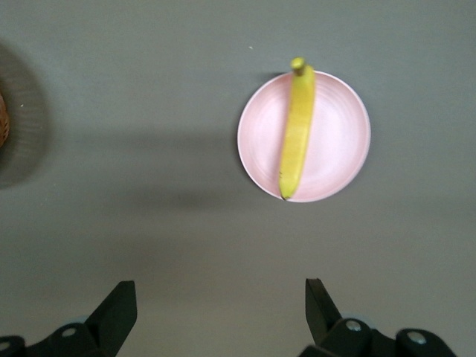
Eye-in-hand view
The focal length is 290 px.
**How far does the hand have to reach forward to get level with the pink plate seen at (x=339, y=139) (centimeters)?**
around 29.6 cm

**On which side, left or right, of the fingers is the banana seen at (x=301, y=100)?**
right

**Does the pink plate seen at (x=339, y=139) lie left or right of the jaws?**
right

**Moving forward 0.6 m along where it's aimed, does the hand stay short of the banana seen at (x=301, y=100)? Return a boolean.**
false

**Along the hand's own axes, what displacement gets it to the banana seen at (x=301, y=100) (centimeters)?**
right 10.4 cm, up 14.6 cm, forward 27.5 cm

